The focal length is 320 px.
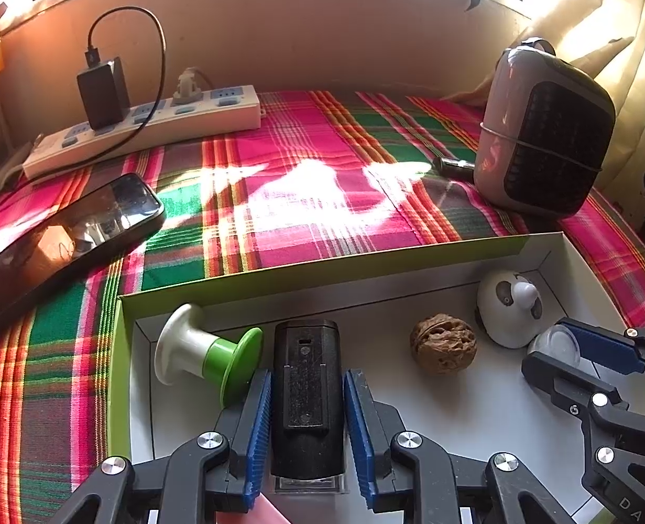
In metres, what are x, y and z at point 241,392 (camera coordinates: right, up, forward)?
(-0.028, -0.044, 0.102)

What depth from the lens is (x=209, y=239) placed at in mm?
177

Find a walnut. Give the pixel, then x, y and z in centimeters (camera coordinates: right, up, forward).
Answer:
[443,344], at (4.7, -3.1, 11.7)

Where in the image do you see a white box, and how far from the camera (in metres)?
(359, 275), 0.134 metres

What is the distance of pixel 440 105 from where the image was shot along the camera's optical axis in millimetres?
403

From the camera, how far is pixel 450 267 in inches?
5.88

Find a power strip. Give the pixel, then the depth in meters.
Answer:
(194, 122), 0.257 meters

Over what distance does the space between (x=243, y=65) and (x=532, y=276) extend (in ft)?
1.319

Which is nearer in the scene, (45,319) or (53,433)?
(53,433)

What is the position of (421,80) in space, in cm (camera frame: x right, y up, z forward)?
(15.1, 27.7, 41.9)

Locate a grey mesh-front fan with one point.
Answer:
(542, 133)

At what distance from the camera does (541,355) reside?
0.405ft

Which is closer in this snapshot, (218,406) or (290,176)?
(218,406)

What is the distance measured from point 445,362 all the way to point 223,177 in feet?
0.613

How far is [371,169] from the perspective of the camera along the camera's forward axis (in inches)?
9.64

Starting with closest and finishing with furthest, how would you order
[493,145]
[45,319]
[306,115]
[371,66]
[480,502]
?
[480,502], [45,319], [493,145], [306,115], [371,66]

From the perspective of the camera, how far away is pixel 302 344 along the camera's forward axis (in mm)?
115

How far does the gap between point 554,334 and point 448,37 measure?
44.5 centimetres

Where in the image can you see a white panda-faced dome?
[511, 309]

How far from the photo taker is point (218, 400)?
11.5 cm

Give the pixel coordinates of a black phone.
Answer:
(65, 250)

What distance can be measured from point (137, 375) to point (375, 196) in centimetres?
18.0

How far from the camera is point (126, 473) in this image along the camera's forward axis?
55 mm
